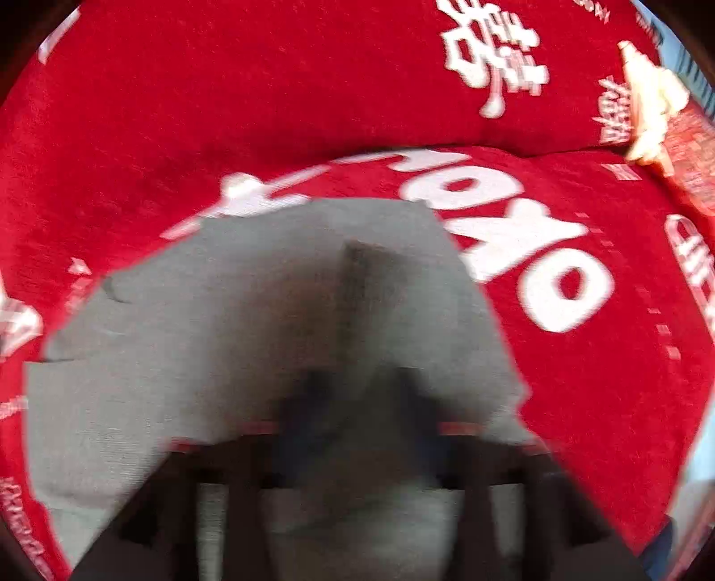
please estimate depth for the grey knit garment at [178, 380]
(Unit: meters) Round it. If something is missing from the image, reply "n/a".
0.13 m
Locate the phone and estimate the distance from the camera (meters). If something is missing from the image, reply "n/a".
n/a
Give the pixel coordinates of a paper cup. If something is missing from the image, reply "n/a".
n/a
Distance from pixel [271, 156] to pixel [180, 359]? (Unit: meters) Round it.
0.20 m
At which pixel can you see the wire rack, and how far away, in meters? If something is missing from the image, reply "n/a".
n/a
